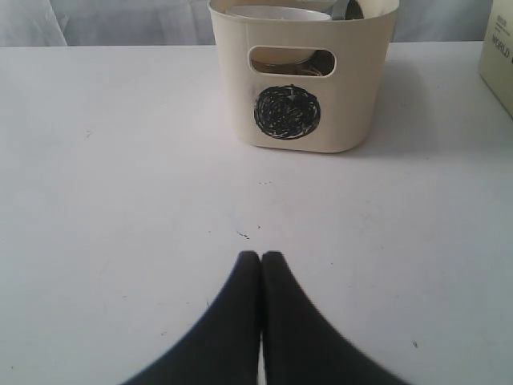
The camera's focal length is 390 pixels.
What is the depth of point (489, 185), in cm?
37.2
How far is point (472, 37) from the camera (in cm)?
68.0
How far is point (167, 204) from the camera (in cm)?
36.9
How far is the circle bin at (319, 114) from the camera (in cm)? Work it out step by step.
Physical size ≈ 15.1 cm
Edge pixels: (222, 76), (380, 76)
Apparent size = 380 − 222 = 158 px
Distance = focal length × physical size ÷ apparent size = 390 × 15.1 ÷ 158 = 37.3 cm
